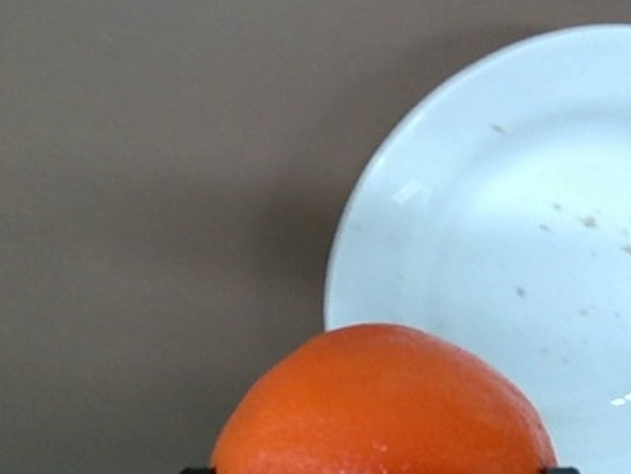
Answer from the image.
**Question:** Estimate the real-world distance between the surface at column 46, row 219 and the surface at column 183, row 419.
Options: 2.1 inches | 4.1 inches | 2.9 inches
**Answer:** 4.1 inches

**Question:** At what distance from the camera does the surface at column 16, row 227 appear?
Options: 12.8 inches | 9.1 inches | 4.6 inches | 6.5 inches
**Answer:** 12.8 inches

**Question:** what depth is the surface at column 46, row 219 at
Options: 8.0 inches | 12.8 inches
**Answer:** 12.8 inches

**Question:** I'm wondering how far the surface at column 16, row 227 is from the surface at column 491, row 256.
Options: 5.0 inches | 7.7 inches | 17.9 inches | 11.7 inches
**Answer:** 7.7 inches

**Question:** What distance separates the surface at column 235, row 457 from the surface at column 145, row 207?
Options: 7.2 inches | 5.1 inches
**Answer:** 7.2 inches

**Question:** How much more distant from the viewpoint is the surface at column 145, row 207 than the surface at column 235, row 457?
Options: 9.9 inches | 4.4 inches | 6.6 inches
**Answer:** 6.6 inches

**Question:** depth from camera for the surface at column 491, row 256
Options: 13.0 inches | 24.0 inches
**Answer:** 13.0 inches

